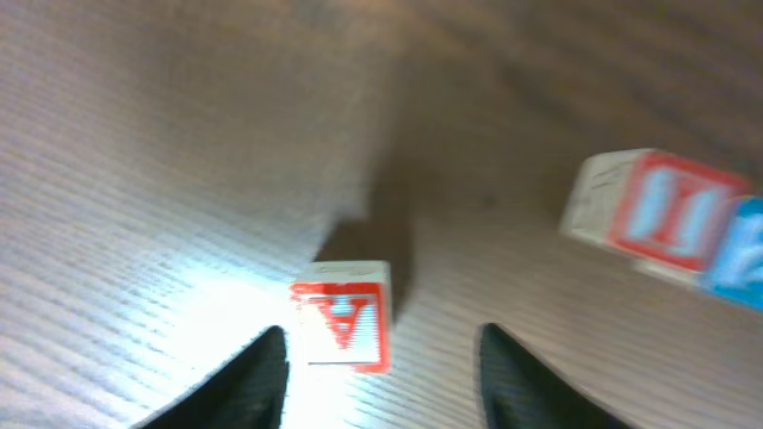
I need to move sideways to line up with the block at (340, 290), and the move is 0.011 m left.
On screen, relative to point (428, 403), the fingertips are higher.
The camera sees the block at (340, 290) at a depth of 0.118 m.
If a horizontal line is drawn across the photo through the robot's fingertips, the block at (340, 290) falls above it.
